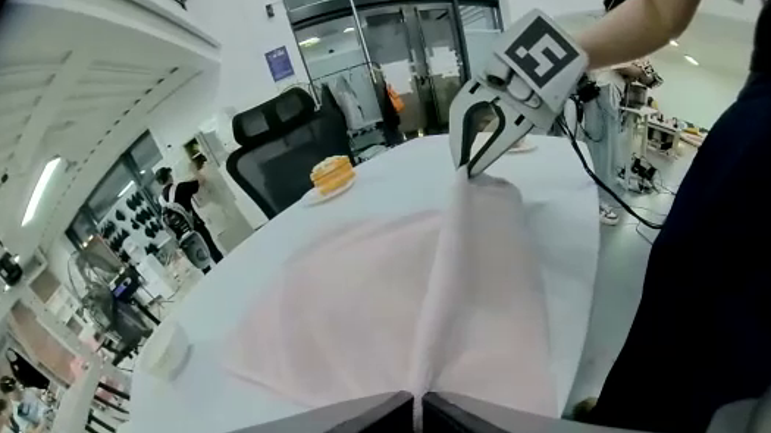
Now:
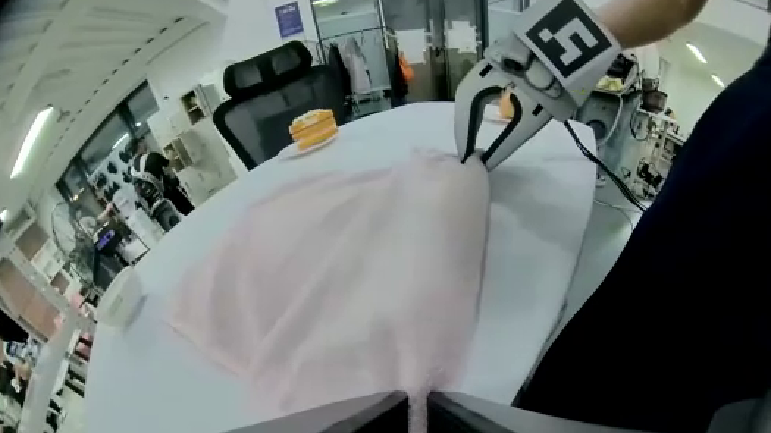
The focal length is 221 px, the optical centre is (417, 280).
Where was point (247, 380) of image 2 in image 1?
hidden
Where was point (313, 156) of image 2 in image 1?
[336, 201]
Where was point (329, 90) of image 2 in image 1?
[329, 130]
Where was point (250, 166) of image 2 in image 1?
[268, 211]
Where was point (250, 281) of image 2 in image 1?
[318, 326]
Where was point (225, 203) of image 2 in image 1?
[259, 251]
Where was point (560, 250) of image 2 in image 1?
[580, 270]
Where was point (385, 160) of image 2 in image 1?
[411, 202]
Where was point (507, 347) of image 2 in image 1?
[556, 354]
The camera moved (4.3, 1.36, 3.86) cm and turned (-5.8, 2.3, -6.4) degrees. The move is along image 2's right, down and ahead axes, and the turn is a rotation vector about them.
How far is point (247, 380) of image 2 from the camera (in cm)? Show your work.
Match in image 1: hidden, so can't triangulate
Estimated depth ≈ 12.8 cm
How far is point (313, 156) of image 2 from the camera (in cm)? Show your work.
Match in image 1: (336, 201)
Lens distortion: too large to triangulate
Estimated depth ≈ 41.0 cm
